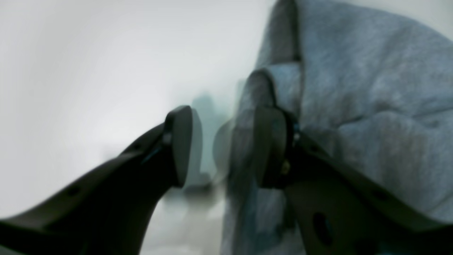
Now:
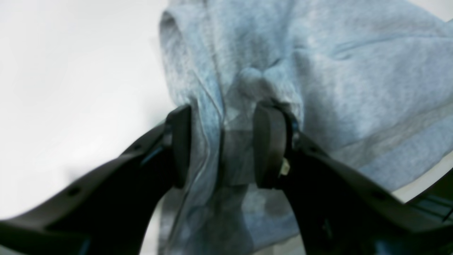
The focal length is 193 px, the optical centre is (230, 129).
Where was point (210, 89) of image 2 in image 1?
hidden
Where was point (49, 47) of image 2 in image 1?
hidden
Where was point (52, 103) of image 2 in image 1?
hidden
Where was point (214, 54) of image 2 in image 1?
hidden
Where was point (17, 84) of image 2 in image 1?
hidden
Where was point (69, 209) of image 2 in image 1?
on the gripper
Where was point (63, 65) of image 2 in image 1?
hidden
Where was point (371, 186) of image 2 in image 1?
on the gripper
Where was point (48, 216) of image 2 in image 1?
on the gripper
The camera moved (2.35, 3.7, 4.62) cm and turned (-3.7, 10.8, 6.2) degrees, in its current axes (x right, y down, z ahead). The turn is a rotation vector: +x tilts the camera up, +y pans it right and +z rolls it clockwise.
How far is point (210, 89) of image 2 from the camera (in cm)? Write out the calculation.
Match in image 1: hidden, so can't triangulate
Estimated depth: about 11.0 cm
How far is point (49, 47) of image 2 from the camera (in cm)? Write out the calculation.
Match in image 1: hidden, so can't triangulate
Estimated depth: about 10.4 cm
